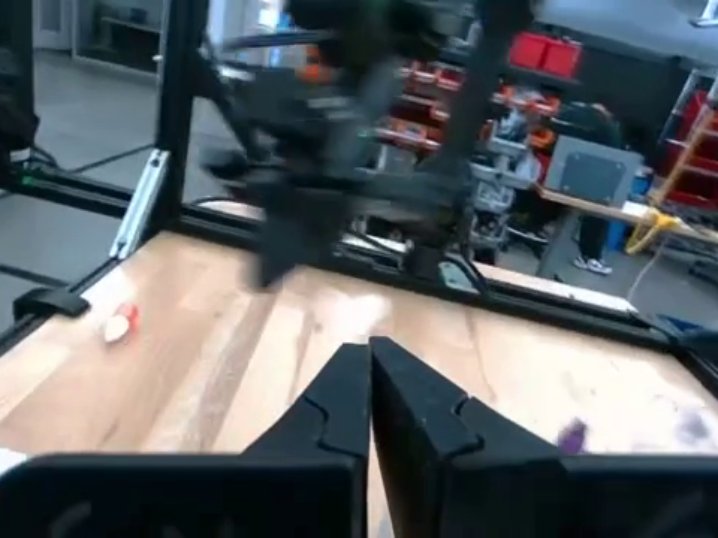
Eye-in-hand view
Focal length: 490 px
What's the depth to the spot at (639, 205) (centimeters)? 223.8 cm
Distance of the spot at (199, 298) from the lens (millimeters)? 506 mm
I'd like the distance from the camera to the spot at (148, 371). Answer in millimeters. 384 mm
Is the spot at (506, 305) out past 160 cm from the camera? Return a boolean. false
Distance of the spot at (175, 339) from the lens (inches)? 17.0 in
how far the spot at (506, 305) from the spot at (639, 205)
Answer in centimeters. 191.5 cm
